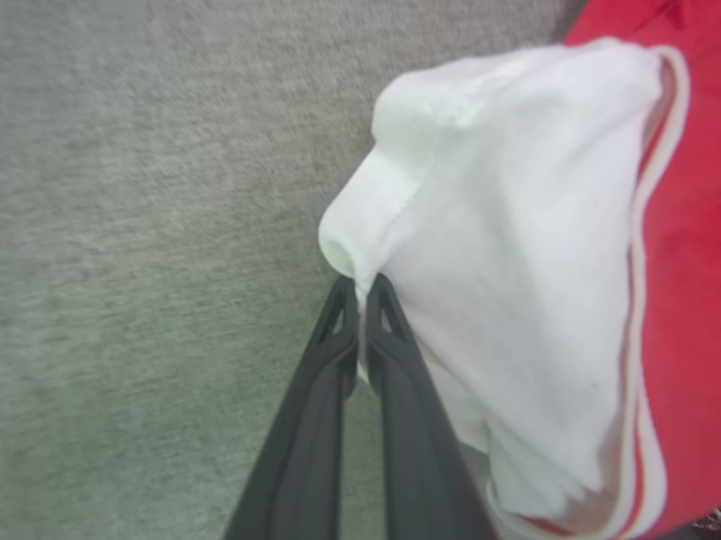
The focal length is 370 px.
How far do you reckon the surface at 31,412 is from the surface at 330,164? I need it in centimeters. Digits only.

10.7

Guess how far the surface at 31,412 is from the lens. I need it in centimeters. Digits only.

10.1

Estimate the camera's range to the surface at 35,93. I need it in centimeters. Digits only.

9.5

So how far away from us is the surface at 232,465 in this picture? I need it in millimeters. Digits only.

110

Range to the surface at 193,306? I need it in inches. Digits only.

4.1

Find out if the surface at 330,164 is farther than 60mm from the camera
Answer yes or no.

Yes.

